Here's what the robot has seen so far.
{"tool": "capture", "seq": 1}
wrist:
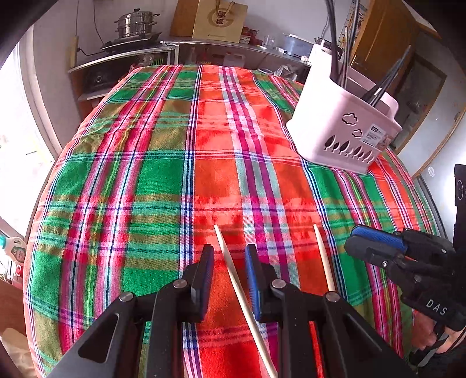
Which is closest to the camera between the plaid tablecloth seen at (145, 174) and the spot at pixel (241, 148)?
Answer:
The plaid tablecloth seen at (145, 174), I think.
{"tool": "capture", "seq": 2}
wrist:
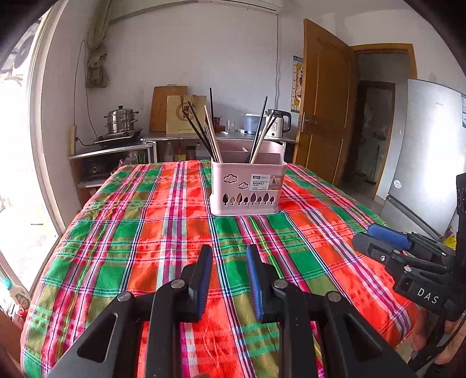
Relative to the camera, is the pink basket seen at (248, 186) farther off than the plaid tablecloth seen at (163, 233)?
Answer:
Yes.
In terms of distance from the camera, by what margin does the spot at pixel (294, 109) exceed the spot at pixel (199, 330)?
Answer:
Estimated 151.0 cm.
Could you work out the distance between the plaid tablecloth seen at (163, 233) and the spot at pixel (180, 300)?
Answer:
My estimate is 24.0 cm.
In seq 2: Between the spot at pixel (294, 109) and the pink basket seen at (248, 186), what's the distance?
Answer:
They're about 177.9 cm apart.
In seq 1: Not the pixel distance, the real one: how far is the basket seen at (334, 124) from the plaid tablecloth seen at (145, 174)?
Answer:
Just about 21.4 cm.
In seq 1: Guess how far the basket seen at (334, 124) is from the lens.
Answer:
17.0 cm or so.
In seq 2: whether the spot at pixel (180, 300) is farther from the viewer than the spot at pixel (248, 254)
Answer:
No.
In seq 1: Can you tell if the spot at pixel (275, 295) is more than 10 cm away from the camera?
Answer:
No.
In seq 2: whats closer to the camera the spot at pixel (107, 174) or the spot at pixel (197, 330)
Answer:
The spot at pixel (197, 330), it seems.
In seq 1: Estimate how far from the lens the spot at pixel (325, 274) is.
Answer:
It's roughly 13.6 cm from the lens.
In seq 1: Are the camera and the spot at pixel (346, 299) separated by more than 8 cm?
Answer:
Yes.
